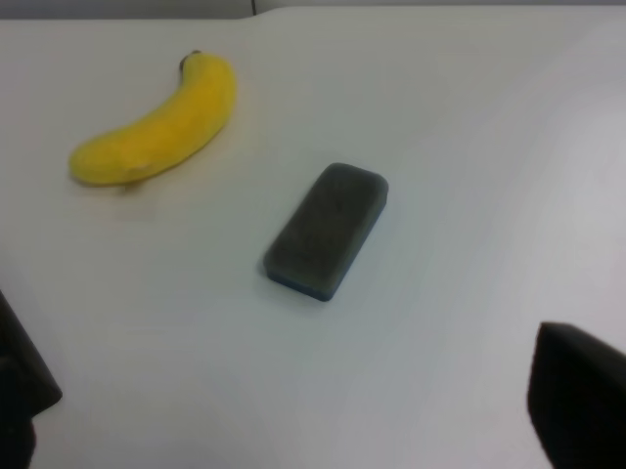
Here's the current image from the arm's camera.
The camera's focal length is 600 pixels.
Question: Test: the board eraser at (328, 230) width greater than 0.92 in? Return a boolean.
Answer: true

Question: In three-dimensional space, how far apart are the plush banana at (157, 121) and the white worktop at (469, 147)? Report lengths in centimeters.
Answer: 25.8 cm

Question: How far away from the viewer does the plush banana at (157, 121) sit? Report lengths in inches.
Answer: 19.3 in

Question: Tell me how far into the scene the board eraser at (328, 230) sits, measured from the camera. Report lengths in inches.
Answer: 17.1 in

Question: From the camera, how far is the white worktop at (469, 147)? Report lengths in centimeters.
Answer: 50.3 cm

